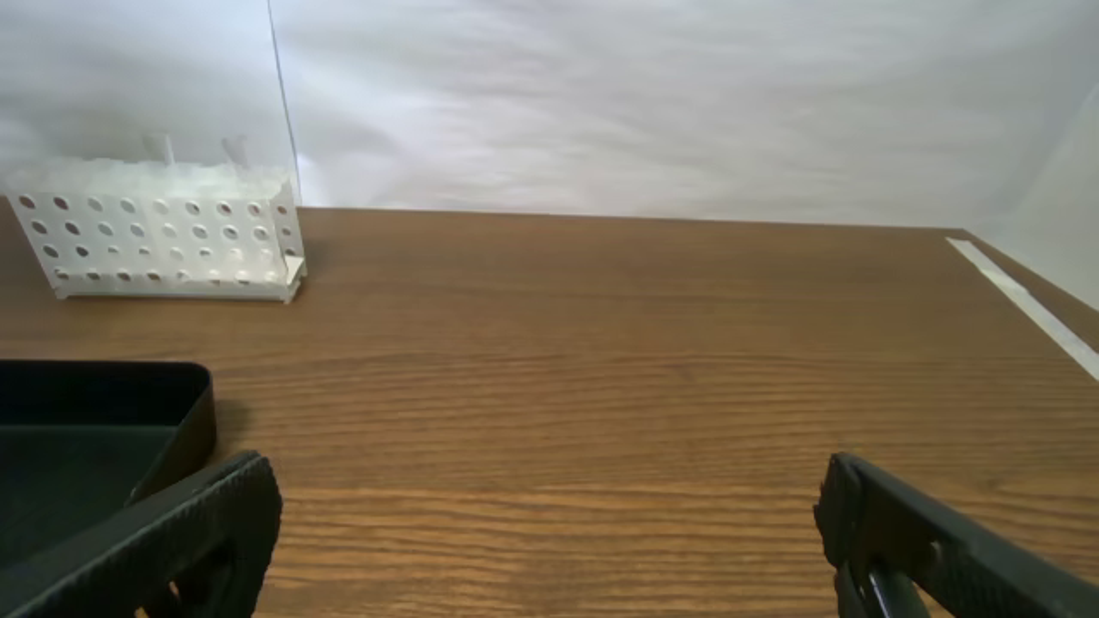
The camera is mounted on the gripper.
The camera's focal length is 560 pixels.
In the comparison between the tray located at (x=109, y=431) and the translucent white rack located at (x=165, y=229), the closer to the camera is the tray.
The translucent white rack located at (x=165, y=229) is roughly 0.100 m across.
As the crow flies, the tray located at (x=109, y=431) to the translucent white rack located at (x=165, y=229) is 0.163 m.
